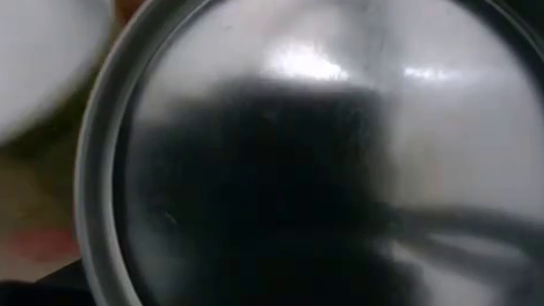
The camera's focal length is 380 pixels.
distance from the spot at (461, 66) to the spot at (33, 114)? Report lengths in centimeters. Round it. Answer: Around 9 centimeters, point to point.
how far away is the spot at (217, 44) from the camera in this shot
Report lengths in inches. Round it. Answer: It's 4 inches away.
